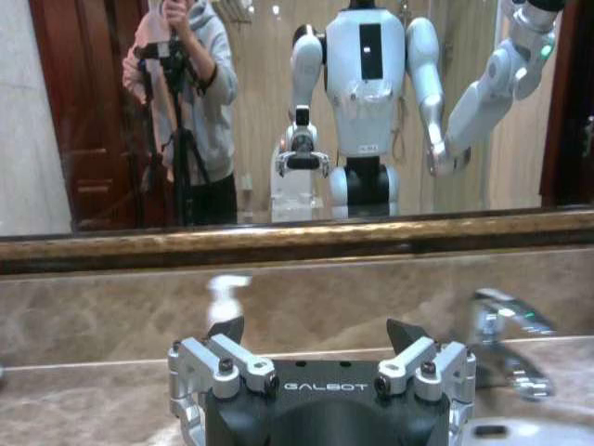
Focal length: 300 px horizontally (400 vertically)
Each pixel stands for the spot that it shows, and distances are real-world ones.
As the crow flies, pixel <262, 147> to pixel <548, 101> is 1.86 m.
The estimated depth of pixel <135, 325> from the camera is 0.46 m.
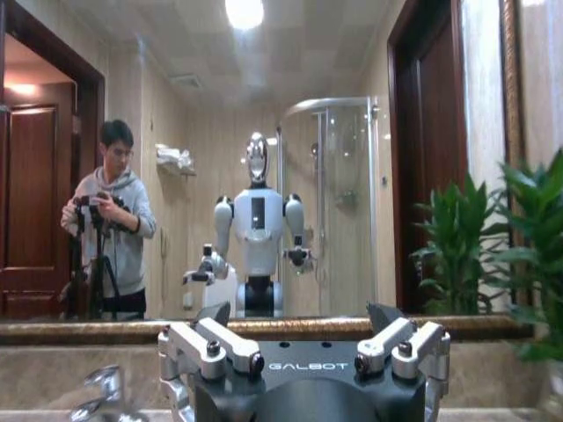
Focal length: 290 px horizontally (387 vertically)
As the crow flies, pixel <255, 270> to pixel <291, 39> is 1.36 m.
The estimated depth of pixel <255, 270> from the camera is 1.46 m.
